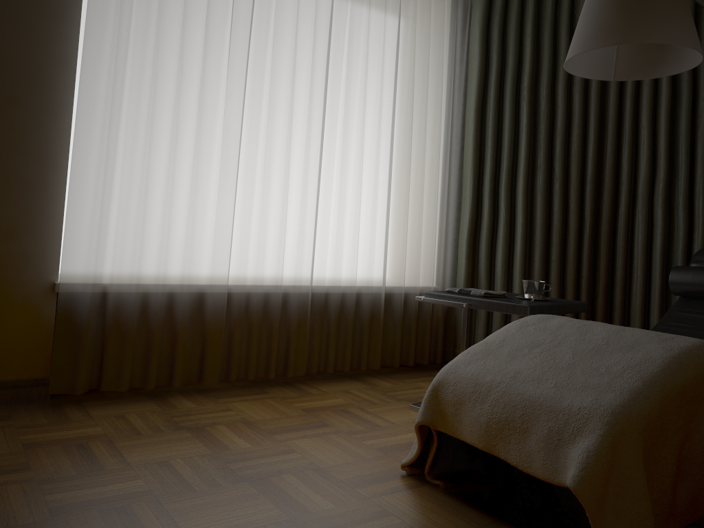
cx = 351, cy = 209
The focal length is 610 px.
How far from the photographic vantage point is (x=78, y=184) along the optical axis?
2443mm

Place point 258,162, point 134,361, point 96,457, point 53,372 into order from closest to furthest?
point 96,457, point 53,372, point 134,361, point 258,162

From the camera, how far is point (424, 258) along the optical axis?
3.52 m

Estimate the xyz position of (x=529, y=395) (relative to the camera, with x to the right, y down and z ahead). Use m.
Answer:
(0.46, 0.49, 1.58)

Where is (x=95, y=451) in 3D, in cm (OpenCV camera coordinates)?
(-82, 77, 194)

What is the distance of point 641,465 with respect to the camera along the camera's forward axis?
138 cm

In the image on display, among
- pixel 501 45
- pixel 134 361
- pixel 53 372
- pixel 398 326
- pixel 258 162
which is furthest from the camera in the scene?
pixel 501 45

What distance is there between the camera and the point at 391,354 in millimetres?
3363

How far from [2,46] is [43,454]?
1529 mm

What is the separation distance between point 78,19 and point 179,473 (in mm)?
1837

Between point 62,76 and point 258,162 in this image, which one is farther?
point 258,162

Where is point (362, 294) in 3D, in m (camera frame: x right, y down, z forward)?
(0.06, 0.46, 3.25)

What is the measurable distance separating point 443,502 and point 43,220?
6.03ft

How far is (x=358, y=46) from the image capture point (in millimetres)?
3237

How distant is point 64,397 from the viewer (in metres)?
2.51

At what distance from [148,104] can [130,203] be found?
427 millimetres

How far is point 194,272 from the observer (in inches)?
107

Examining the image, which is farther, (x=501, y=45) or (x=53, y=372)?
(x=501, y=45)

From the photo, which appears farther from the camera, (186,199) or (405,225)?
(405,225)

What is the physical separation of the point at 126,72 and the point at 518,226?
7.28ft

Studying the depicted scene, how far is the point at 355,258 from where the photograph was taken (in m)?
3.18

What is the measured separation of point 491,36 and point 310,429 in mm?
2472

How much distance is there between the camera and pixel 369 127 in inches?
130
